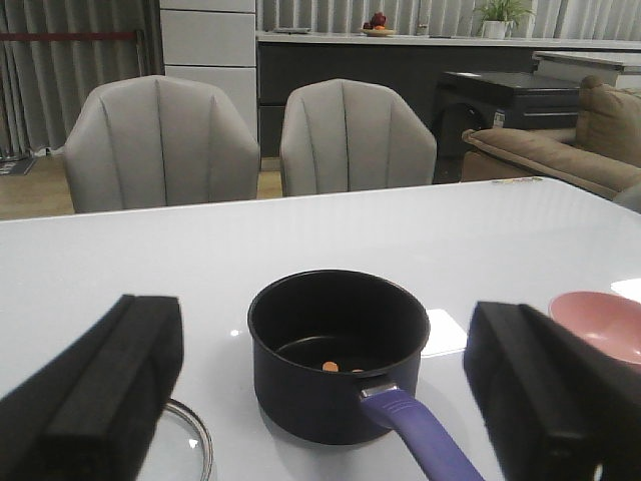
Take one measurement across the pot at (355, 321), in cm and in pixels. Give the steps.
Physical size ≈ 14.0 cm
Edge pixels: (268, 416), (418, 366)
Apparent size = √((418 − 268)² + (416 − 366)²) = 158 px
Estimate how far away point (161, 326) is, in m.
0.09
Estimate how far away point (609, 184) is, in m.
1.48
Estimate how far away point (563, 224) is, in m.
0.92
